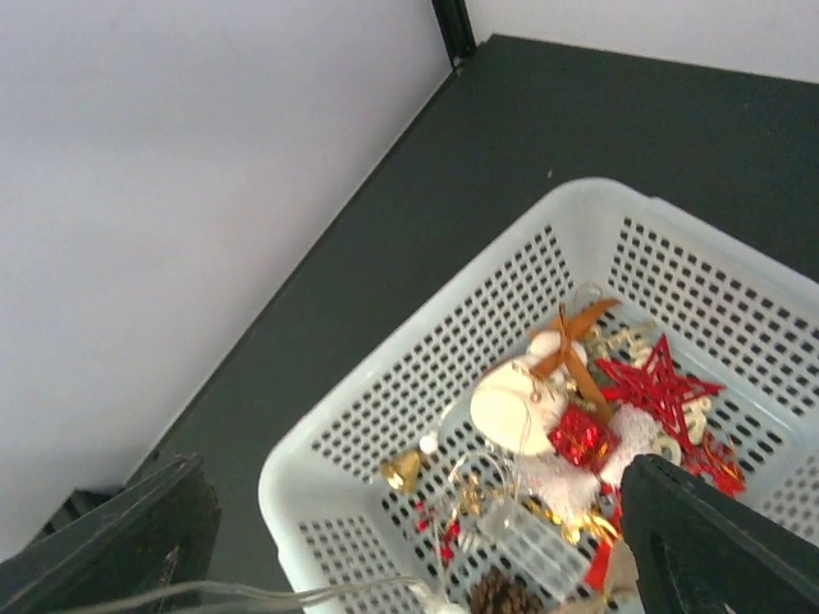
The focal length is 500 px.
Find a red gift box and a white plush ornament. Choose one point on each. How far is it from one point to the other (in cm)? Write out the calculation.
Red gift box: at (581, 440), depth ≈ 34.5 cm
White plush ornament: at (632, 425), depth ≈ 35.9 cm
Gap across the image ≈ 4.3 cm
Depth gap = 35.9 - 34.5 = 1.4 cm
Straight-line distance = √(gap across the image² + depth gap²) = √(4.3² + 1.4²) = 4.5 cm
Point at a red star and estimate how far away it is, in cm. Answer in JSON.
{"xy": [649, 386], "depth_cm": 37.8}
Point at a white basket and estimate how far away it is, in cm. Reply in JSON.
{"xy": [735, 312], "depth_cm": 33.1}
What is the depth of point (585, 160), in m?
0.514
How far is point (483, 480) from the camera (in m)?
0.401
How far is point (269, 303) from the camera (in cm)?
59.6
